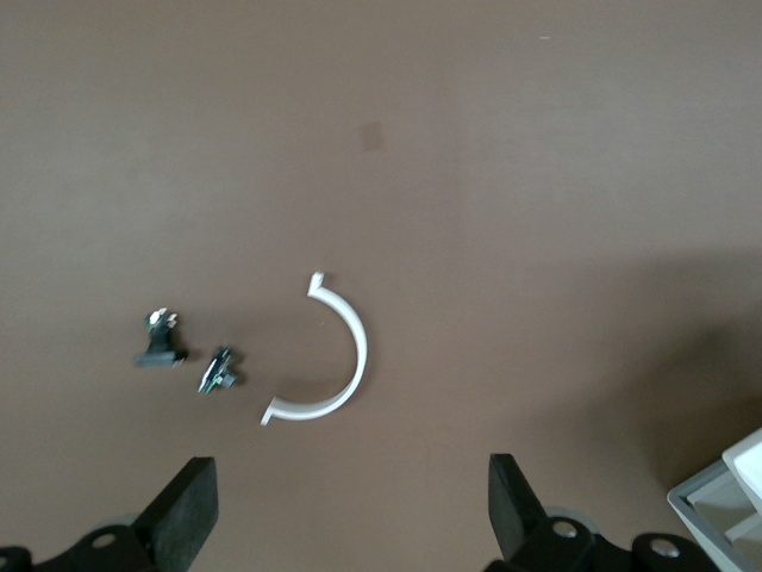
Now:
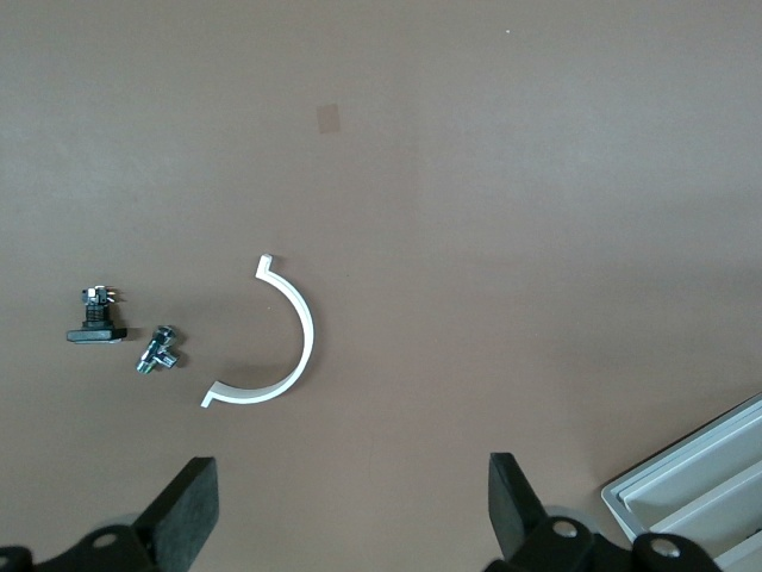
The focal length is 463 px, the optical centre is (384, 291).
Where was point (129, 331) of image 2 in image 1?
[190, 353]
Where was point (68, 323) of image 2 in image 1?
[134, 348]
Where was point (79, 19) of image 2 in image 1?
[135, 62]
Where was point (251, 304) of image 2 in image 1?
[305, 321]
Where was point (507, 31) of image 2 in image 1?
[544, 38]
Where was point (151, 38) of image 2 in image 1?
[201, 73]
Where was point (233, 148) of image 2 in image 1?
[282, 171]
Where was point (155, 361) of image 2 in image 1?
[215, 381]
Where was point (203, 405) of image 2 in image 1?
[262, 422]
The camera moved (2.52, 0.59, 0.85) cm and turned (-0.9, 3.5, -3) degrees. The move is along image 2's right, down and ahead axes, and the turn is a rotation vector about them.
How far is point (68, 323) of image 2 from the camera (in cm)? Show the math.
Match in image 1: (134, 348)
Lens distortion: small
With the camera's turn undone = (134, 348) rotated by (0.9, -3.5, 3) degrees = (94, 328)
Parallax in x = 94 - 68 = 26 px
Pixels from centre = 94 - 384 = -290 px
Depth = (focal length * move right - pixels from centre * move ahead) / parallax = (463 * 2.52 - (-290) * 0.85) / 26 = (1166.76 - (-246.5)) / 26 = 1413.26 / 26 = 54.4 cm
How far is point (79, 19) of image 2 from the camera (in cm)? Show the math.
Match in image 1: (135, 62)
Lens distortion: small
With the camera's turn undone = (135, 62) rotated by (0.9, -3.5, 3) degrees = (108, 30)
Parallax in x = 108 - 79 = 29 px
Pixels from centre = 108 - 384 = -276 px
Depth = (focal length * move right - pixels from centre * move ahead) / parallax = (463 * 2.52 - (-276) * 0.85) / 29 = (1166.76 - (-234.6)) / 29 = 1401.36 / 29 = 48.3 cm
